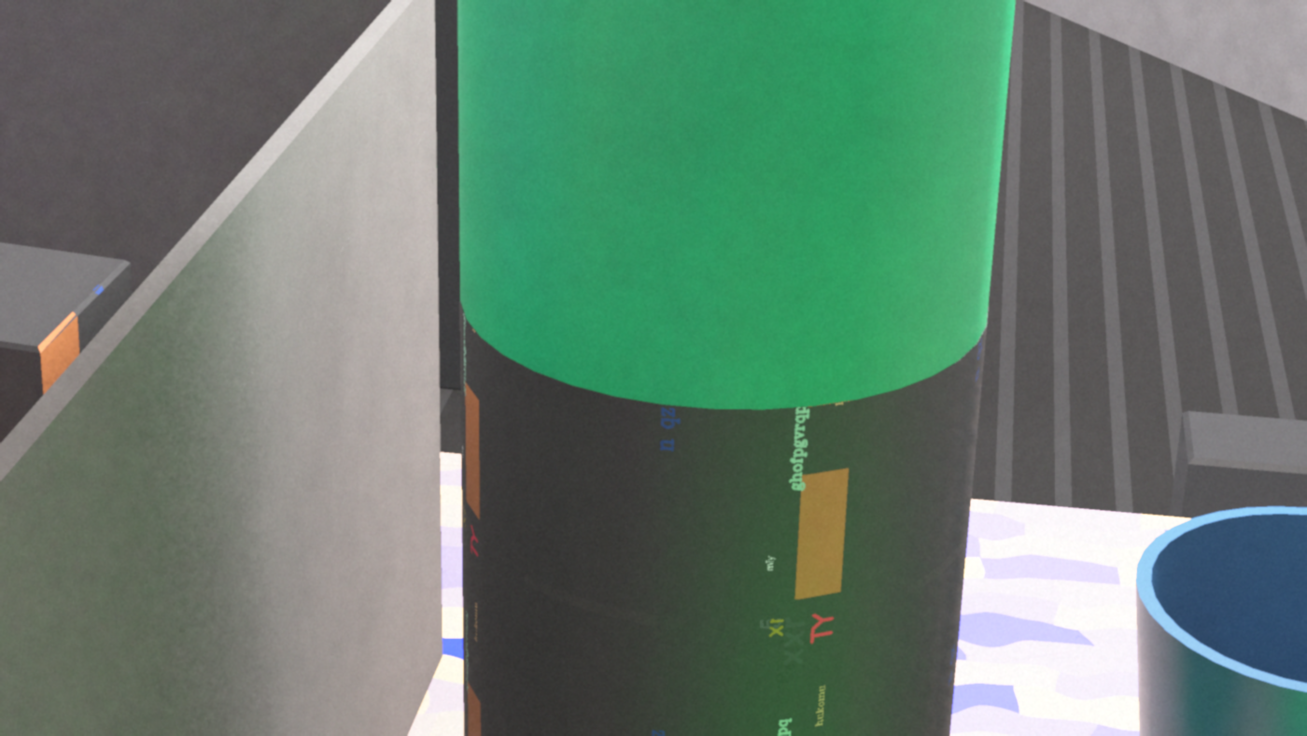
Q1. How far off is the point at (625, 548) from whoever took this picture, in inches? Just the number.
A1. 15

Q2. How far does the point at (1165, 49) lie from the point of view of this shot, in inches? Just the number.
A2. 142

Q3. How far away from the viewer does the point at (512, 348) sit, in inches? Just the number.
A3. 15

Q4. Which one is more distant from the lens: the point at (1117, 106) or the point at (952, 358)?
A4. point at (1117, 106)

